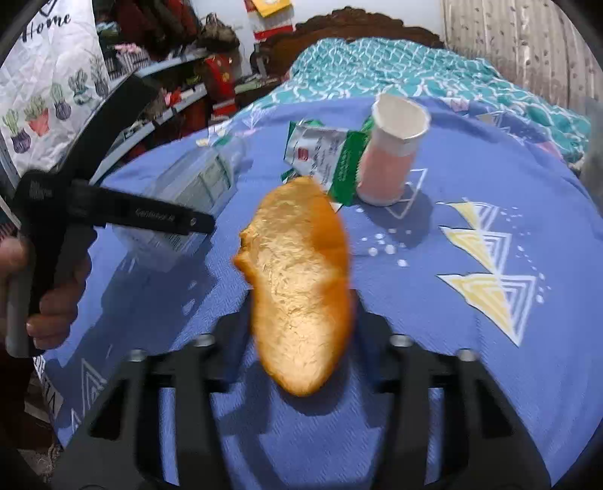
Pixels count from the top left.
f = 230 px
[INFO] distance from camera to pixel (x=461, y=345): 10.2 centimeters
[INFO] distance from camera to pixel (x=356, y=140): 18.6 centimeters
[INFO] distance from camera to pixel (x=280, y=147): 32.0 centimeters
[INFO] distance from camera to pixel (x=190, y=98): 139.9 centimeters
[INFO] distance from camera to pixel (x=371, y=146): 15.4 centimeters
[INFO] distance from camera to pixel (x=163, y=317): 15.2 centimeters
